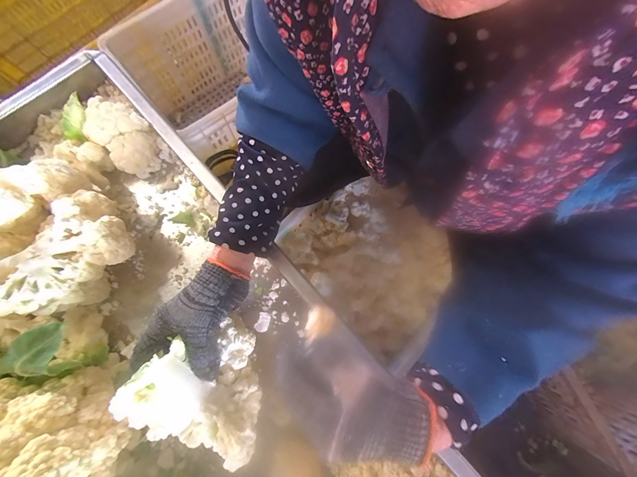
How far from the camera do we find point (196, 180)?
0.457m

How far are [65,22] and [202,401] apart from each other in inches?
50.51

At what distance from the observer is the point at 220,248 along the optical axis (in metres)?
0.310

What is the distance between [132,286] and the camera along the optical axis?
1.406 ft

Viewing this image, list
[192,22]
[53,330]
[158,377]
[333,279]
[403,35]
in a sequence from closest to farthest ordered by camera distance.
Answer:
[403,35], [158,377], [53,330], [333,279], [192,22]

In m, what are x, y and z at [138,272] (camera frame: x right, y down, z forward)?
(-0.276, 0.053, 0.426)

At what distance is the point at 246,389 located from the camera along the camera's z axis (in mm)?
303

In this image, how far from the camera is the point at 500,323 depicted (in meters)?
0.251

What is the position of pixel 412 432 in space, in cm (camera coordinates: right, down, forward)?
(7.0, 14.3, 20.5)

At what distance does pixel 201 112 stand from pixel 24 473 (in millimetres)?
972

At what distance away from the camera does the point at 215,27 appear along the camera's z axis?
83.7 centimetres

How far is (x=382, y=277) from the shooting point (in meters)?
0.573

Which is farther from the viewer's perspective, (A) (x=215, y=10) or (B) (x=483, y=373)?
(A) (x=215, y=10)

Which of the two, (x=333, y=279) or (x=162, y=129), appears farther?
(x=333, y=279)

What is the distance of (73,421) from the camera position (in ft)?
0.894

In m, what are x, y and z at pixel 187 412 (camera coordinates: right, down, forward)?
(-0.128, 0.170, 0.270)

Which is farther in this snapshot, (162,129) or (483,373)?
(162,129)

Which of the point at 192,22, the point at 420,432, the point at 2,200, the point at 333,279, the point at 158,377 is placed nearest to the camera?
the point at 420,432

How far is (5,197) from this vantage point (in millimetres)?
342

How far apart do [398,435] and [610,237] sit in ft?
0.741

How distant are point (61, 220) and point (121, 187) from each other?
13.7 cm

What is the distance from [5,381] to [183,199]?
0.950ft

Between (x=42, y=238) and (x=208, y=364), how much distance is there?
26.7cm
